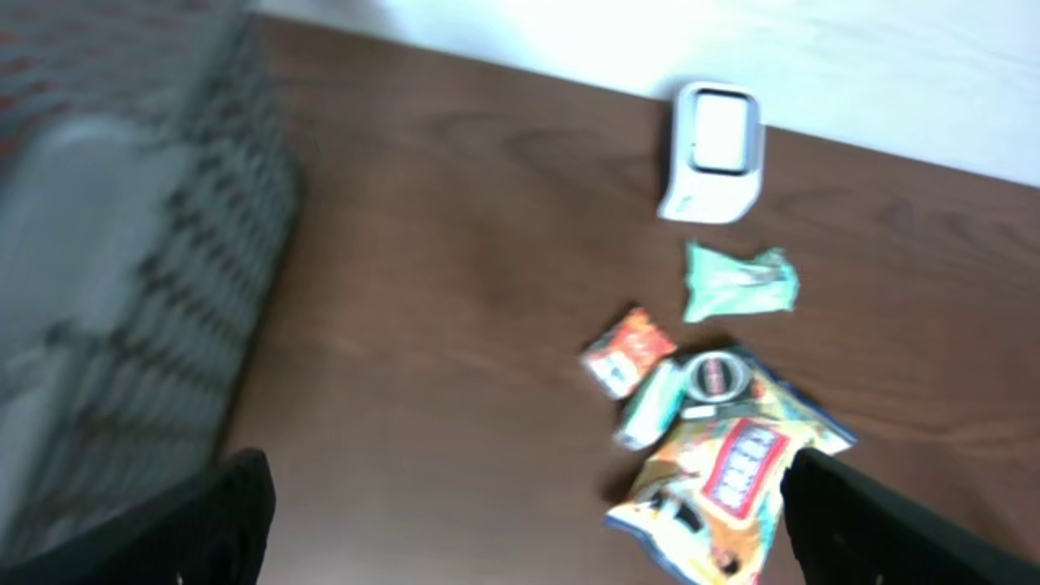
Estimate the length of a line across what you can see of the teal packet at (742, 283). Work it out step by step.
True size ≈ 11.7 cm
Endpoints: (686, 281), (798, 286)
Size in pixels = √((798 - 686)² + (286 - 281)²) = 112 px
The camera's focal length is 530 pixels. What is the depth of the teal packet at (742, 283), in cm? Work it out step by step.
Depth = focal length × true size / size in pixels = 530 × 11.7 / 112 = 55.4 cm
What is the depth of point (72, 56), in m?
0.400
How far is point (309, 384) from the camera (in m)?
0.461
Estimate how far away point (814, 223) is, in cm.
59.5
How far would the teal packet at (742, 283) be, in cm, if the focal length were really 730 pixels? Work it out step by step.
Depth = focal length × true size / size in pixels = 730 × 11.7 / 112 = 76.3 cm
